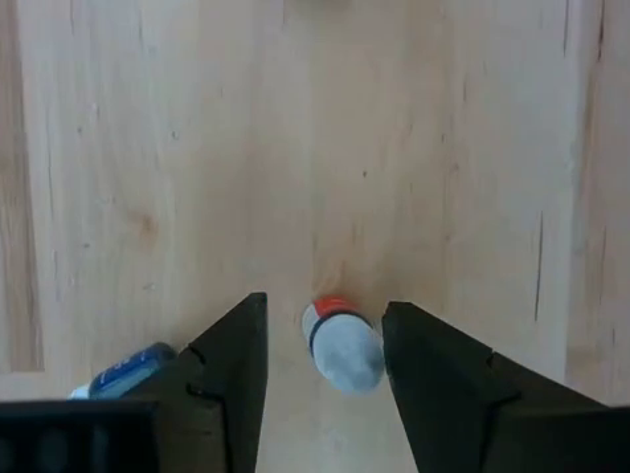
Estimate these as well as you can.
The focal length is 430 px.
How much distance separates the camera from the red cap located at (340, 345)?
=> Roughly 106 mm from the viewpoint.
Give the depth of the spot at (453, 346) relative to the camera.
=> 79 mm, roughly.
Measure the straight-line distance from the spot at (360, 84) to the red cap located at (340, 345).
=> Looks like 82 mm.
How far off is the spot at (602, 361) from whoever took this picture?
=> Close to 157 mm.
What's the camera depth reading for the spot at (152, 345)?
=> It's roughly 128 mm from the lens.
